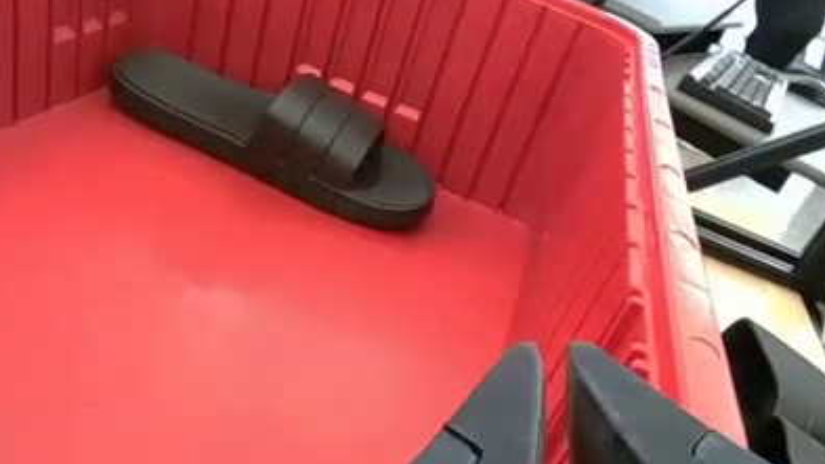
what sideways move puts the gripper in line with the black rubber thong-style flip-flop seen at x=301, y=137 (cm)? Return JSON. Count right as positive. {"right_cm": -13.1}
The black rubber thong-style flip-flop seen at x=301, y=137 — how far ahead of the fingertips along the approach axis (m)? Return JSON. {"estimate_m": 0.330}
